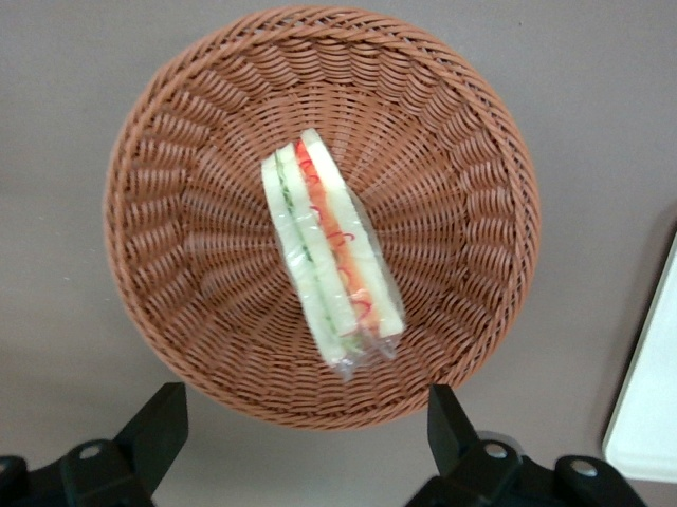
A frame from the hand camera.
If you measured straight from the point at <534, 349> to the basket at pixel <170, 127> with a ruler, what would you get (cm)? 33.7
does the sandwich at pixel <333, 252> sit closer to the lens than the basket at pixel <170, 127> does Yep.
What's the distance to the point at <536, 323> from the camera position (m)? 0.349
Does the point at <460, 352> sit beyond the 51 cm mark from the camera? Nope.
